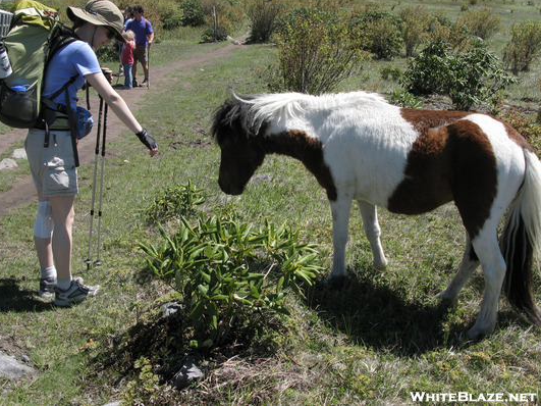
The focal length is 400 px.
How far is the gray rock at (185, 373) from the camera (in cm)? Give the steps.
Edges: (171, 385), (199, 368)
True size ≈ 19.7 cm
Size in pixels = √((199 - 171)² + (385 - 368)²) = 33 px
Depth = focal length × true size / size in pixels = 400 × 19.7 / 33 = 238.8 cm
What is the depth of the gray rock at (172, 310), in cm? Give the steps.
Edges: (162, 314), (182, 305)
True size ≈ 16.5 cm
Size in pixels = √((182 - 162)² + (314 - 305)²) = 22 px
Depth = focal length × true size / size in pixels = 400 × 16.5 / 22 = 300.0 cm
